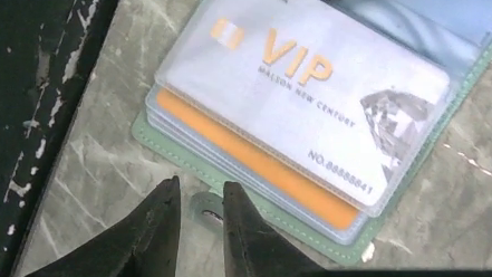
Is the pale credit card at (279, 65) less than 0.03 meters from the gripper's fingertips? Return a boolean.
False
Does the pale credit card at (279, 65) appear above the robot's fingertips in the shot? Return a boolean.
True
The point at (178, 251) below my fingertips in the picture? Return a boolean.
True
